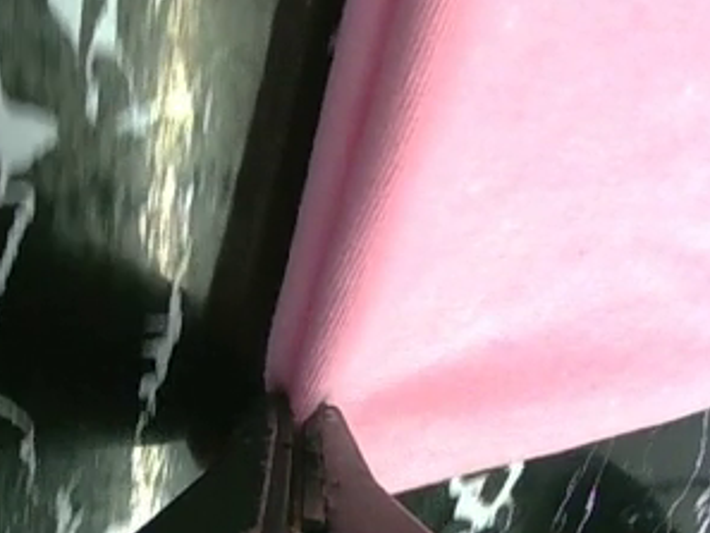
Q: i need the depth for pixel (235, 460)
A: 11.1 centimetres
Q: Tell me the distance between pixel (235, 460) and pixel (8, 65).
A: 5.2 centimetres
Q: Is the distance from the camera to pixel (586, 527) smaller than the distance from the camera to pixel (453, 168)?
A: No
